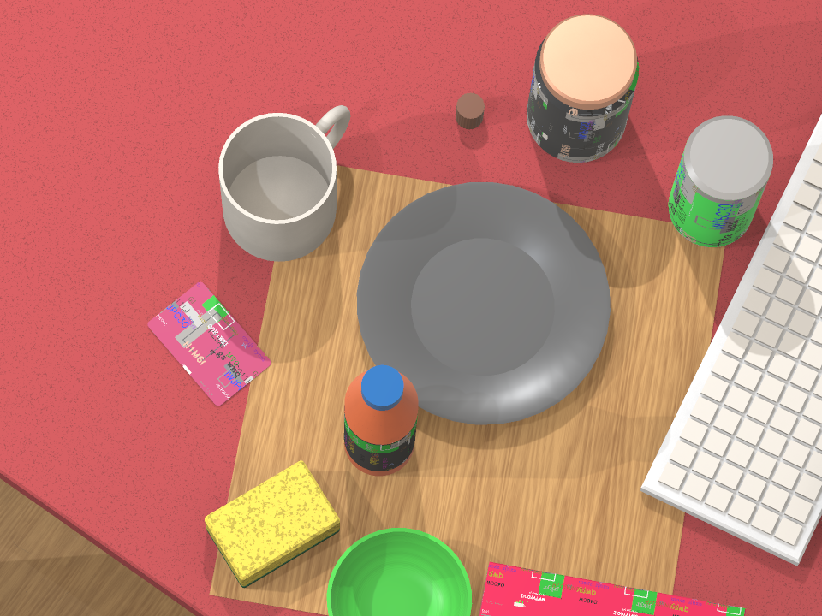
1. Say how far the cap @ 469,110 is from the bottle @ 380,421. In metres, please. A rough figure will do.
0.3
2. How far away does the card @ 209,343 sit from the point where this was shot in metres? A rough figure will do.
2.4
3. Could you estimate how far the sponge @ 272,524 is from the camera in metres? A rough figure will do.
2.3
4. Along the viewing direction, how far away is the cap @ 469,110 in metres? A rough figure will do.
2.4
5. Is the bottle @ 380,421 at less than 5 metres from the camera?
Yes.
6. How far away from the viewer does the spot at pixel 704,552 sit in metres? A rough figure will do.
2.4
